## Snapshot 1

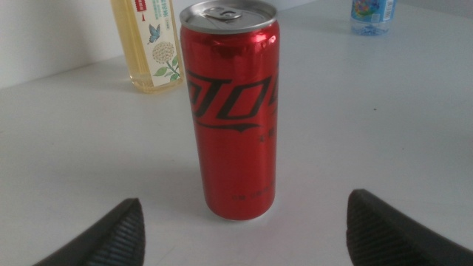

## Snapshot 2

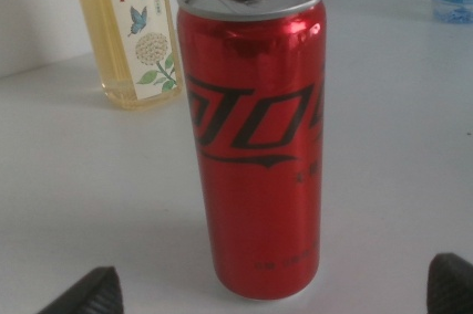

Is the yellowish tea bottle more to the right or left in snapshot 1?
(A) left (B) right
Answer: A
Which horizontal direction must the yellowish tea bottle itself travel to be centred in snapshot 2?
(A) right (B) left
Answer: A
